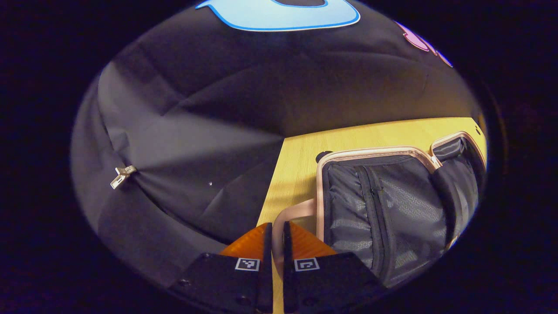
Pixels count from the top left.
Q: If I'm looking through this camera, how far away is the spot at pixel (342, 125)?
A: approx. 390 mm
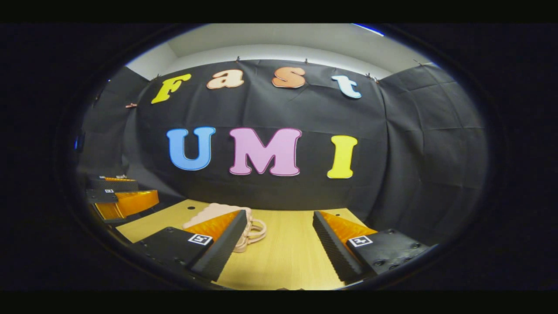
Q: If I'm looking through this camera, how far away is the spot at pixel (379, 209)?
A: approx. 673 mm
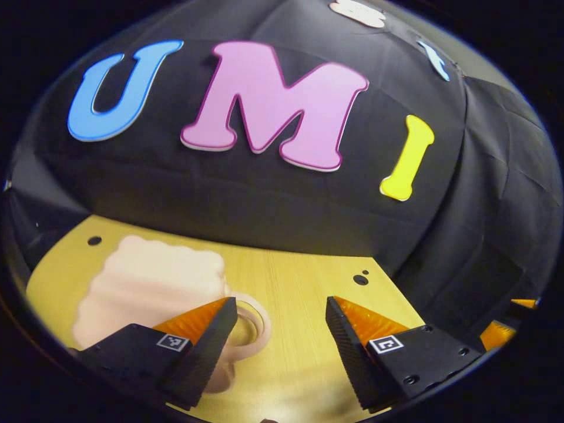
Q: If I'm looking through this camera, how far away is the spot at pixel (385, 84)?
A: approx. 322 mm
